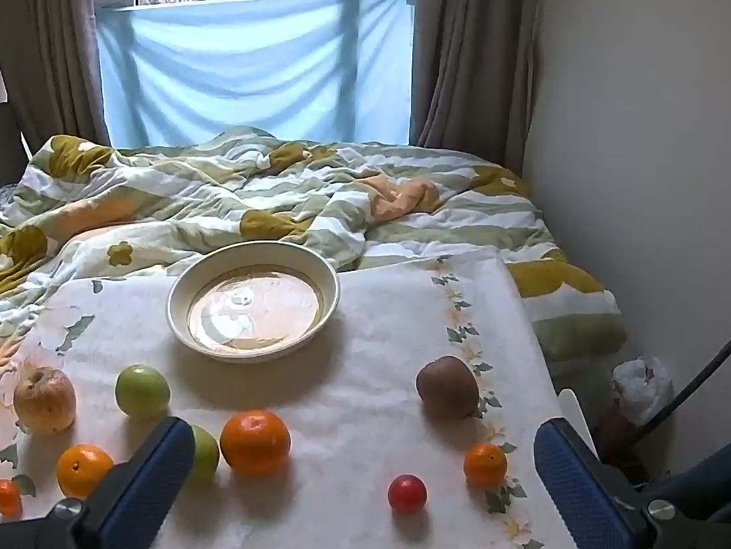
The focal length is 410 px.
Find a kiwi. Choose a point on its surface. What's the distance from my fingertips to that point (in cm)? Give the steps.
Where the fingertips would meet: at (364, 419), depth ≈ 12.9 cm
Kiwi: at (446, 387), depth ≈ 35.3 cm
Forward = object depth - fingertip depth = 35.3 - 12.9 = 22.4 cm
Right of the fingertips ≈ 7.5 cm
Down from the fingertips ≈ 3.5 cm
Distance = sqrt(forward^2 + right^2 + down^2) = sqrt(22.4^2 + 7.5^2 + 3.5^2) = 23.9 cm
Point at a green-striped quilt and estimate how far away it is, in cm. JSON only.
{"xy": [91, 209], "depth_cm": 88.0}
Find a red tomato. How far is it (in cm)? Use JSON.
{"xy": [406, 495], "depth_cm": 28.8}
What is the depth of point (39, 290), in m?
0.761
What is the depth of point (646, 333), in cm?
77.3
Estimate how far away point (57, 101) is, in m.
1.104
